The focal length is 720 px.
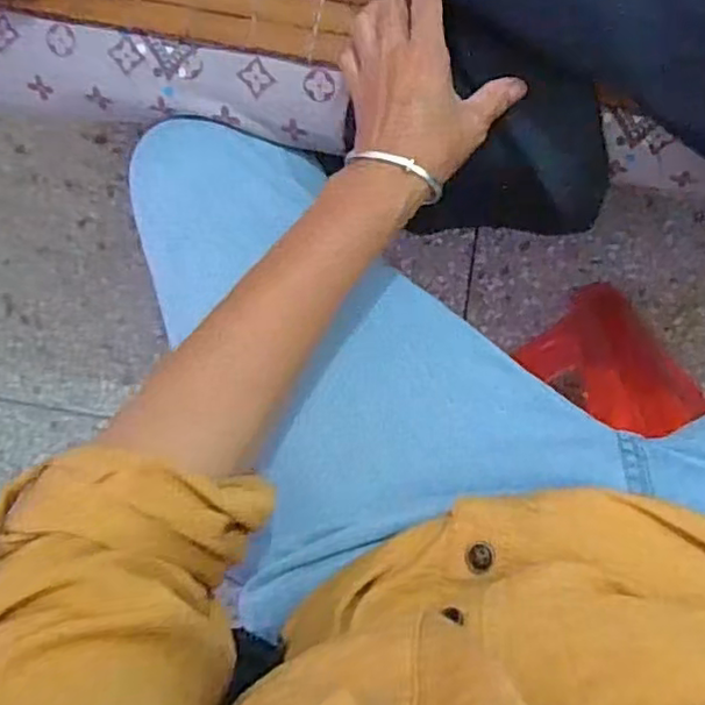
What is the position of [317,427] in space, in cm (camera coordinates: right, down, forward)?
(-1.4, 3.6, 42.3)

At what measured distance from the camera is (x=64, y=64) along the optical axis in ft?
1.65

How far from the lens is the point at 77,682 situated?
10.13 inches

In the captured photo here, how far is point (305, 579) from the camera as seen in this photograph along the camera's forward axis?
40.1 centimetres

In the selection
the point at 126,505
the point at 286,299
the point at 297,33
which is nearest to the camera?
the point at 126,505

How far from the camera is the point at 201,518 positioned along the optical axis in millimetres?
320

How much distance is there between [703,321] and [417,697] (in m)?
0.76

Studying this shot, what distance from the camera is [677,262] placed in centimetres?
83.2

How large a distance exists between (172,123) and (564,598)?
1.254ft

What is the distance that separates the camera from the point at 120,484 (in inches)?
12.13

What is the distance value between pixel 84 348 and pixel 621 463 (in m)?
0.85

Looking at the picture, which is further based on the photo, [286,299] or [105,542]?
[286,299]

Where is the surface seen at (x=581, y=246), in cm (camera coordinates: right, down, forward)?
(29.4, -13.9, 86.1)

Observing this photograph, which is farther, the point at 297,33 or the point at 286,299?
the point at 297,33

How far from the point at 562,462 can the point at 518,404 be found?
4.1cm

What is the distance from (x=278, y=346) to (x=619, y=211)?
0.63 m

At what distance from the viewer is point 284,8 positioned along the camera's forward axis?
0.46 meters

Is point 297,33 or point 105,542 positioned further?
point 297,33

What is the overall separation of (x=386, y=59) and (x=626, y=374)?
1.181 ft

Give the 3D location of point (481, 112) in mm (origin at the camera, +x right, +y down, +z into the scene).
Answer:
(77, -144, 397)

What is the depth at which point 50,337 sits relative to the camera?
3.524 feet

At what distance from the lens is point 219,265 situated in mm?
472

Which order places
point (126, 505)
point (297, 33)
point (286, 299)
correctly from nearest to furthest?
point (126, 505)
point (286, 299)
point (297, 33)
